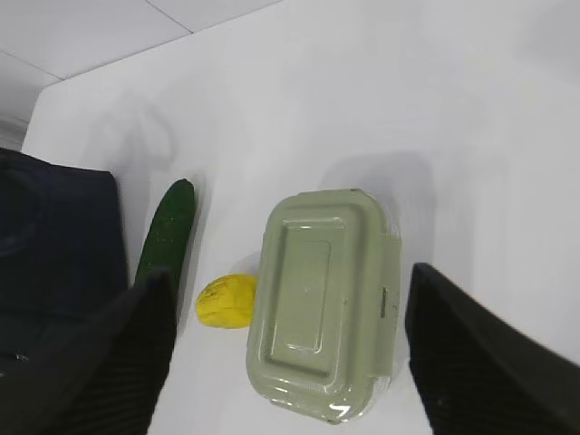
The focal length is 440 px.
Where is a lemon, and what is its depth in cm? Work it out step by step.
Location: (224, 305)
Edges: (221, 327), (229, 275)
Span in pixels = √((229 − 221)² + (327 − 275)²) = 53 px
True span ≈ 4.5 cm
Distance from the camera = focal length × true span / span in pixels = 440 × 4.5 / 53 = 37.4 cm
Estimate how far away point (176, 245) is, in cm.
46.6
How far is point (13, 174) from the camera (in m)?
0.47
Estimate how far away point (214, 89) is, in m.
0.54
